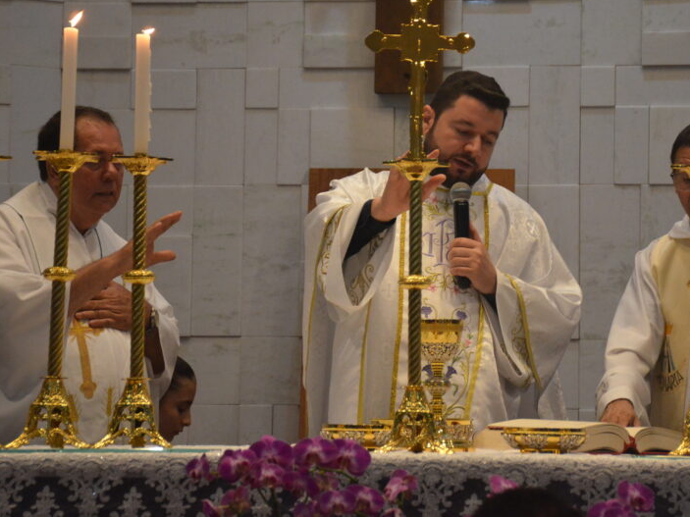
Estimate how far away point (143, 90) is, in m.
6.653
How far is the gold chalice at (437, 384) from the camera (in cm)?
712.3
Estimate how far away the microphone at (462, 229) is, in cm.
779.6
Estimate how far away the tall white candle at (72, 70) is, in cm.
656.8
